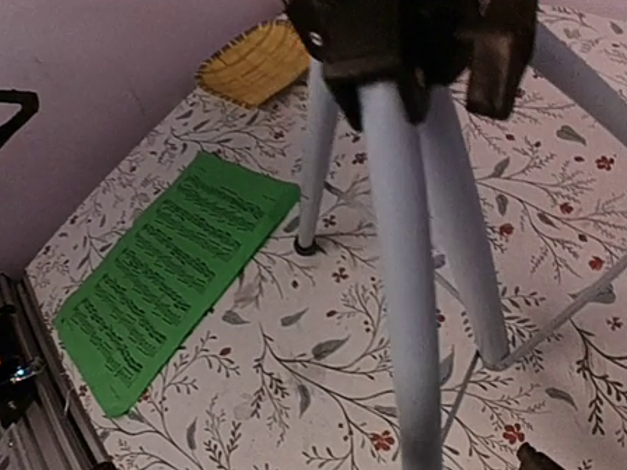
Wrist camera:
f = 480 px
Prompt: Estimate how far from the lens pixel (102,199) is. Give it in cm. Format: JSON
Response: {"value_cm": 65.7}

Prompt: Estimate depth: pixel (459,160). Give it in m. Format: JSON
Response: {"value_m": 0.155}

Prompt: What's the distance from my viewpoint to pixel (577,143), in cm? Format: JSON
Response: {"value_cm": 37.2}

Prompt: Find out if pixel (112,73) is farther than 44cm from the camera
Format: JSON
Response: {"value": true}

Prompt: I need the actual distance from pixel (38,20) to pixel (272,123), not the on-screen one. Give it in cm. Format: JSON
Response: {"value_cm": 40.8}

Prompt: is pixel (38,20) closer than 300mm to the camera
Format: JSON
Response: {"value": false}

